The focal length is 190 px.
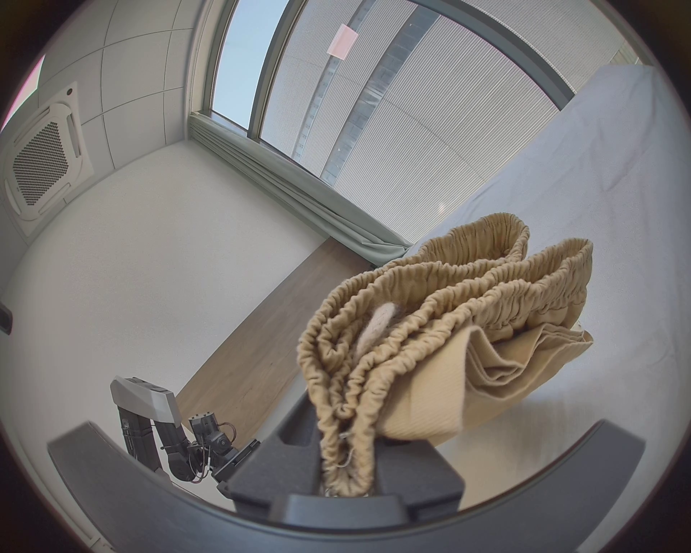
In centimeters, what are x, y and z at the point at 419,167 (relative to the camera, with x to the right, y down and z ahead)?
(44.8, -65.5, 96.8)

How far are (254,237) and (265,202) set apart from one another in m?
0.389

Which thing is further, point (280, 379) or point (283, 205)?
point (283, 205)

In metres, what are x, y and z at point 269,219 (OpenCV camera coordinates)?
(-0.573, -0.440, 1.325)

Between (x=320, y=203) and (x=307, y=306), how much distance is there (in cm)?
71.3

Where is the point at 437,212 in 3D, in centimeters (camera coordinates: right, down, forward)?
(58.7, -40.8, 107.5)

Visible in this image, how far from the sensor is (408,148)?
3.053 feet

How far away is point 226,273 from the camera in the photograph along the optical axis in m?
1.008

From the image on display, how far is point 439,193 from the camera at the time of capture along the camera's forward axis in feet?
3.282

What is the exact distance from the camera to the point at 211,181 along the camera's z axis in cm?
128.3

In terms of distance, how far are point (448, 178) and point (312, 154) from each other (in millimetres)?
956

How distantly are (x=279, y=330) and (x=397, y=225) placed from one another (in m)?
1.011

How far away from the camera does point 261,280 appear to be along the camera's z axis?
107.9cm

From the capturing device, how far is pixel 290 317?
3.304 ft

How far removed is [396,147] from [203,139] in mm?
1870

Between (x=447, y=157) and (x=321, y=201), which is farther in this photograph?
(x=321, y=201)

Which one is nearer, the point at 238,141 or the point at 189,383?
the point at 189,383

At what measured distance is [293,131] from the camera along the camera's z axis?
1.174 meters

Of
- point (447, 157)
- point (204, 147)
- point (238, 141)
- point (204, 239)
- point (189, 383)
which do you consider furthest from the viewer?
point (204, 147)

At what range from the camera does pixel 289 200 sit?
1.316 metres

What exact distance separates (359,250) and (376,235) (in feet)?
0.506

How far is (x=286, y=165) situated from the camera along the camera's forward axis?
1.193 m

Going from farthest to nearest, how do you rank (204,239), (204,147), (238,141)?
1. (204,147)
2. (238,141)
3. (204,239)
